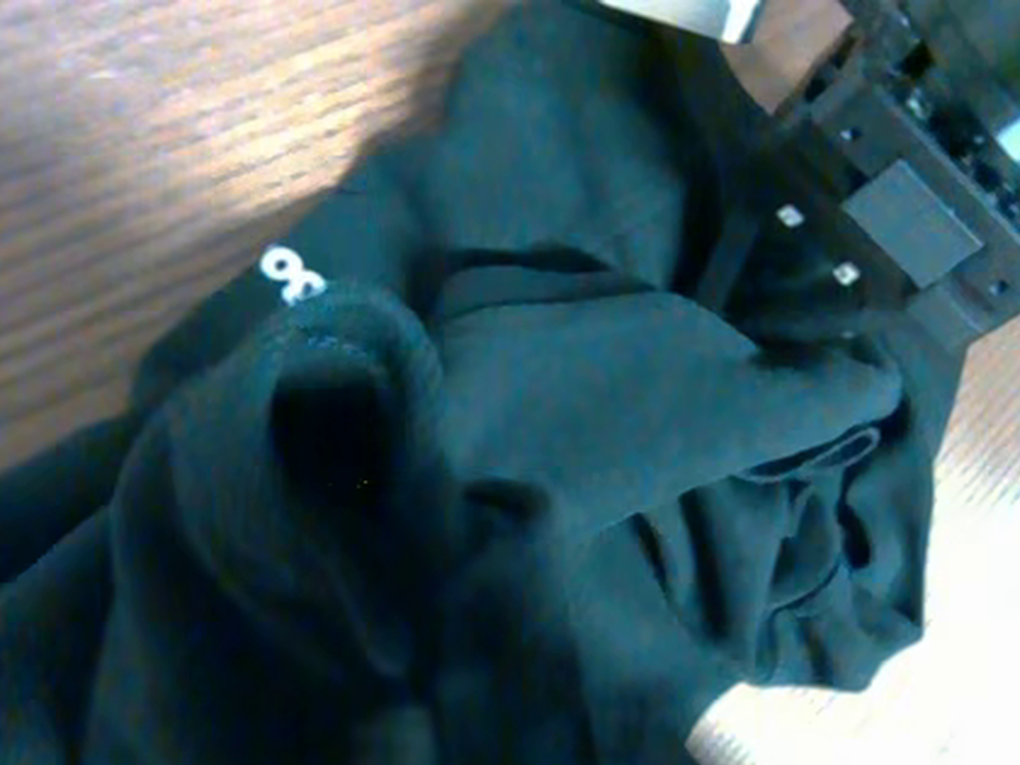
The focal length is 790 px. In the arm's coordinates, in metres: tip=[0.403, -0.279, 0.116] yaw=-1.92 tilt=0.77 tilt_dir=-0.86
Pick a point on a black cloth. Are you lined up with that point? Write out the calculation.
Black cloth: pixel (486, 499)
Going straight down, the gripper lands at: (323, 649)
Gap right in the image ≈ 0.022 m
Gap up in the image ≈ 0.035 m
Image right, in the arm's axes = (cos(yaw), sin(yaw)) = (cos(-1.92), sin(-1.92)) = (-0.342, -0.940)
Image up, in the arm's axes = (-sin(yaw), cos(yaw)) = (0.940, -0.342)
Move = gap right × image right + gap up × image up = 0.022 × (-0.342, -0.940) + 0.035 × (0.940, -0.342) = (0.025, -0.033) m
Goal = tip + move = (0.403, -0.279) + (0.025, -0.033) = (0.428, -0.312) m
Distance to move = √(0.025² + (-0.033)²) = 0.041 m
Lined up (within 0.02 m)? 0.041 ≥ 0.02, so no
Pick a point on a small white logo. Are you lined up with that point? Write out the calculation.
Small white logo: pixel (282, 265)
Going straight down, the gripper lands at: (323, 649)
Gap right in the image ≈ -0.019 m
Gap up in the image ≈ 0.093 m
Image right, in the arm's axes = (cos(yaw), sin(yaw)) = (cos(-1.92), sin(-1.92)) = (-0.342, -0.940)
Image up, in the arm's axes = (-sin(yaw), cos(yaw)) = (0.940, -0.342)
Move = gap right × image right + gap up × image up = -0.019 × (-0.342, -0.940) + 0.093 × (0.940, -0.342) = (0.094, -0.014) m
Goal = tip + move = (0.403, -0.279) + (0.094, -0.014) = (0.497, -0.293) m
Distance to move = √(0.094² + (-0.014)²) = 0.095 m
Lined up (within 0.02 m)? 0.095 ≥ 0.02, so no
